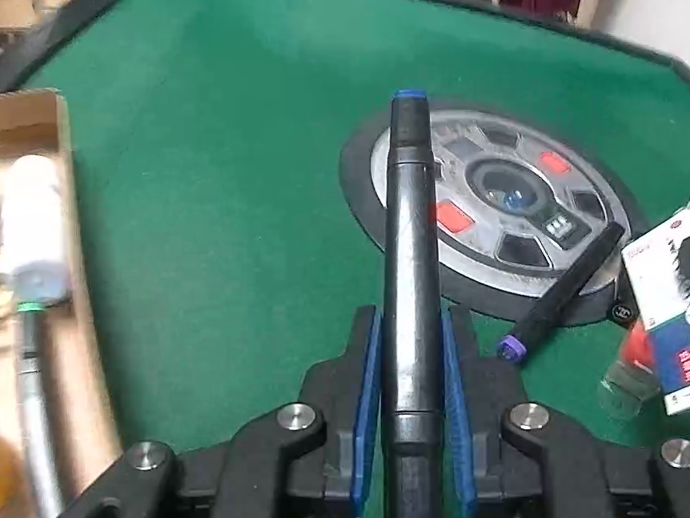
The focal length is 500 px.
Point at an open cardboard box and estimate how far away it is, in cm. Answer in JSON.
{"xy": [38, 114], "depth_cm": 24.3}
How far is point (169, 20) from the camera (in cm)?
45.2
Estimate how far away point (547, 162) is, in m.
0.39
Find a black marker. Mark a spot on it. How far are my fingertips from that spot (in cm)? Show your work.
Where the fingertips would meet: pixel (410, 321), depth ~ 13.1 cm
Black marker: pixel (411, 262), depth ~ 12.4 cm
Ahead = object depth - fingertip depth = 12.4 - 13.1 = -0.7 cm
Right of the fingertips ~ 0.0 cm
Down from the fingertips ~ -1.7 cm
Straight-line distance = sqrt(ahead**2 + right**2 + down**2) = sqrt((-0.7)**2 + 0.0**2 + (-1.7)**2) = 1.8 cm
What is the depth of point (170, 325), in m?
0.21
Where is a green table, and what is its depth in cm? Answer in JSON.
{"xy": [222, 102], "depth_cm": 35.7}
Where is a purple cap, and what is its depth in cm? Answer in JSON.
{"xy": [563, 294], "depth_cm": 26.6}
